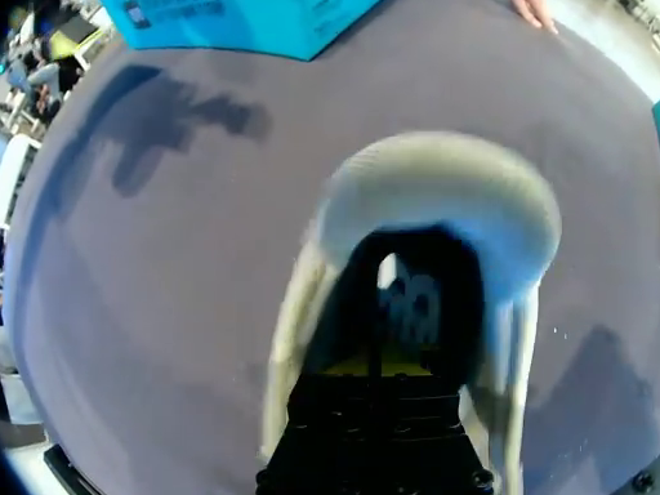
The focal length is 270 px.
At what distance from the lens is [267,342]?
149 millimetres

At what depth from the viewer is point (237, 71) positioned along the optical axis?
0.195 m

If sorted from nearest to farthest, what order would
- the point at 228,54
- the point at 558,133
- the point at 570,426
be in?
1. the point at 570,426
2. the point at 558,133
3. the point at 228,54

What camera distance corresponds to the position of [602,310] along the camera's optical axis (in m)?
0.119

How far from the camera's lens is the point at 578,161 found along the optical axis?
142mm

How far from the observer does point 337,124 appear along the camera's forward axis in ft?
0.555

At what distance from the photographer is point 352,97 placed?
17.2 centimetres

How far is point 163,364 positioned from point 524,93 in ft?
1.160

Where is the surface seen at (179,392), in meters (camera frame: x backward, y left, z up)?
(-0.149, 0.110, -0.099)

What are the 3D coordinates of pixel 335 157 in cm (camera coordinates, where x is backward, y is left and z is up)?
(-16.4, -0.3, 5.6)

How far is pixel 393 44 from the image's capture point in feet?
0.594

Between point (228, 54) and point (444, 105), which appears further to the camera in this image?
point (228, 54)

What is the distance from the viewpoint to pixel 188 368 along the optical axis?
0.152 m

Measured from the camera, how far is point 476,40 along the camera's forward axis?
0.176 m

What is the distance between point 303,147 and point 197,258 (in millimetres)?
100

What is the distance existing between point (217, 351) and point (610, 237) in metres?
0.300

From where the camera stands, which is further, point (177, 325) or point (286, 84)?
point (286, 84)

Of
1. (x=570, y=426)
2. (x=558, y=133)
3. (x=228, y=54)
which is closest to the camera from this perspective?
(x=570, y=426)

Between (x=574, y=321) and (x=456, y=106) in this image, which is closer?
(x=574, y=321)

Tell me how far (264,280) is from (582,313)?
21.4 cm

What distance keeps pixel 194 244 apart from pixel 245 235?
0.040 meters

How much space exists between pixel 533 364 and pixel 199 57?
395 mm

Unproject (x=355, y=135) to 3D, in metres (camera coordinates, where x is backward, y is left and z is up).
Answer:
(-0.166, -0.015, 0.072)
